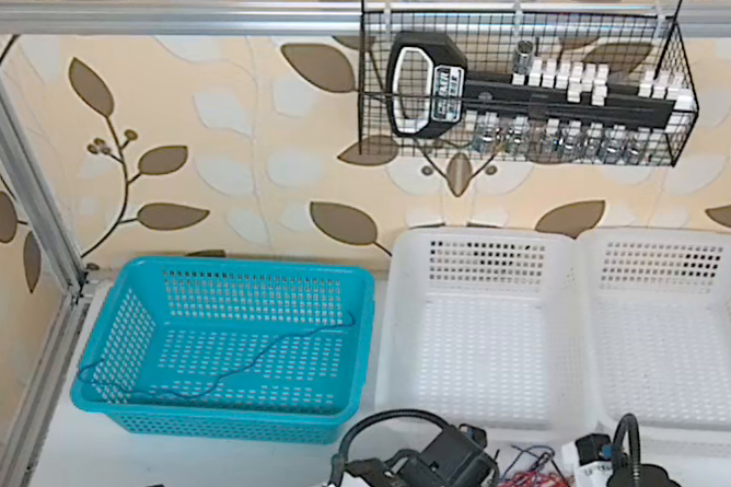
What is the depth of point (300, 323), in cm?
114.7
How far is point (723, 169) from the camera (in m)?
1.109
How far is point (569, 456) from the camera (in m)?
0.844
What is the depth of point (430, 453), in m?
0.723
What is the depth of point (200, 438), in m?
1.023
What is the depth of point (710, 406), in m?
1.068
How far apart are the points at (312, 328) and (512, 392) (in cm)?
29.7
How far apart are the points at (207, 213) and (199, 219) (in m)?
0.017
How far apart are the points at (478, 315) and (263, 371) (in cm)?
32.0
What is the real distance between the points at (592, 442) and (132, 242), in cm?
76.5
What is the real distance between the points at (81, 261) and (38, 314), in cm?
10.9
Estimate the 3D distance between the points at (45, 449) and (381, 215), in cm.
56.0
